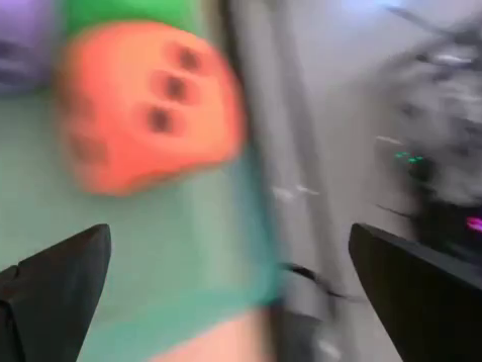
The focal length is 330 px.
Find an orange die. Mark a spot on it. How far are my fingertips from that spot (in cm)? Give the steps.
Where the fingertips would meet: pixel (230, 238), depth ≈ 10.9 cm
Orange die: pixel (152, 124), depth ≈ 15.5 cm
Forward = object depth - fingertip depth = 15.5 - 10.9 = 4.6 cm
Right of the fingertips ≈ -3.3 cm
Down from the fingertips ≈ -4.6 cm
Total distance = √(forward² + right² + down²) = √(4.6² + (-3.3)² + (-4.6)²) = 7.3 cm
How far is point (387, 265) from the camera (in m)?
0.09
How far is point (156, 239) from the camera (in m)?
0.23
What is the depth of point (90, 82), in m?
0.15
